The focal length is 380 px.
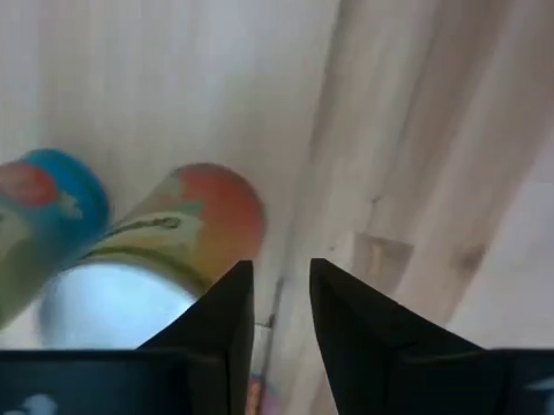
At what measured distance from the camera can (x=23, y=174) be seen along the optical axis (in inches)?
6.67

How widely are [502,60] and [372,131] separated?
0.242ft

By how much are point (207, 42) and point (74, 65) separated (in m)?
0.07

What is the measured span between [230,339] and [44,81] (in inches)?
7.49

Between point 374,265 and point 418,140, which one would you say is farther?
point 374,265

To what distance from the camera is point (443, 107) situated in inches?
8.60

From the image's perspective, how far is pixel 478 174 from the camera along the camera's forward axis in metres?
0.23

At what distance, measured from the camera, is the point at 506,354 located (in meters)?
0.04

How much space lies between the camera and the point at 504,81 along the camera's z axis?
21.1 cm

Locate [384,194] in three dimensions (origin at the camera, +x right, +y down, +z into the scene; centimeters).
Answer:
(6.7, -0.8, 24.2)

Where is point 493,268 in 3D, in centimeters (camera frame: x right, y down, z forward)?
(14.1, 4.0, 25.5)

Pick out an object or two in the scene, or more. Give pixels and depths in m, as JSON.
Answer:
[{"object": "blue-bottomed can", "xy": [13, 219], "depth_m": 0.149}]

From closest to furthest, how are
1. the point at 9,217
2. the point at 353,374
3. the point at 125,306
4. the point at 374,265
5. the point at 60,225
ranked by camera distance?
the point at 353,374
the point at 125,306
the point at 9,217
the point at 60,225
the point at 374,265

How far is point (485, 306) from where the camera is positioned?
0.27 meters

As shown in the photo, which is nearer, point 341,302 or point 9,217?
point 341,302

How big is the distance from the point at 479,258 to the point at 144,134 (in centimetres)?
22.2

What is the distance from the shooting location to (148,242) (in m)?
0.12

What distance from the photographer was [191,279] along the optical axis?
11.6cm
